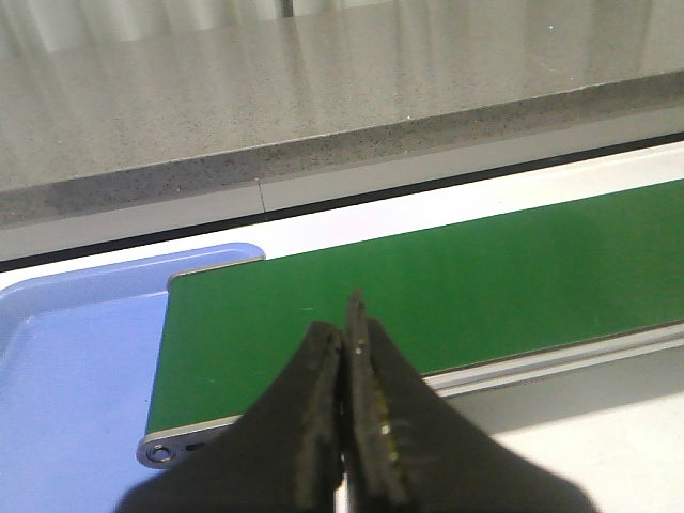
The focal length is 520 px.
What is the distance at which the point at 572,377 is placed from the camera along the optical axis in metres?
0.388

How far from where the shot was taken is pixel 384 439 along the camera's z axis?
7.0 cm

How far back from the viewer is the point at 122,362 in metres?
0.443

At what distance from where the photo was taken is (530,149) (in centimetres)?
63.7

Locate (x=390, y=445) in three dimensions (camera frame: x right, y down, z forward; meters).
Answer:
(0.006, 0.027, 0.068)

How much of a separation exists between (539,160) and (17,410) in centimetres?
59.4

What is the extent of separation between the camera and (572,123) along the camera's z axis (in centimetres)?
61.9

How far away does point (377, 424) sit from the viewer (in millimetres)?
74

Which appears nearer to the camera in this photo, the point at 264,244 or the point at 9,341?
the point at 9,341

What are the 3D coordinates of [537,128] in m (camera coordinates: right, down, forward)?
(0.226, -0.121, 0.614)

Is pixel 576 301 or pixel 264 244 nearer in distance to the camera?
pixel 576 301

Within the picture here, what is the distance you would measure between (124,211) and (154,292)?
0.119 metres

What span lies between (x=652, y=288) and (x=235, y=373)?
0.929 ft

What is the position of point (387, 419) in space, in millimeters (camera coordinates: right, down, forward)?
(6, 26, 74)

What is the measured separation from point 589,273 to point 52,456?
0.402 m

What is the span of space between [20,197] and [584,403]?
21.65 inches

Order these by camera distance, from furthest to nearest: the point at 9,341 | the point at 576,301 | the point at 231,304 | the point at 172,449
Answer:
the point at 9,341, the point at 231,304, the point at 576,301, the point at 172,449

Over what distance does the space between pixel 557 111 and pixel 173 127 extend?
17.73 inches

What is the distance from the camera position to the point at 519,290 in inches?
14.45

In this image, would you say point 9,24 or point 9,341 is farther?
point 9,24

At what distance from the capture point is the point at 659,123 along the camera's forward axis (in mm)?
652

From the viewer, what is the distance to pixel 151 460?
12.04 inches

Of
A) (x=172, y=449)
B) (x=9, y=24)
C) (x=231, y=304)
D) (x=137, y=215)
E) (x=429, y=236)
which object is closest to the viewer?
(x=172, y=449)
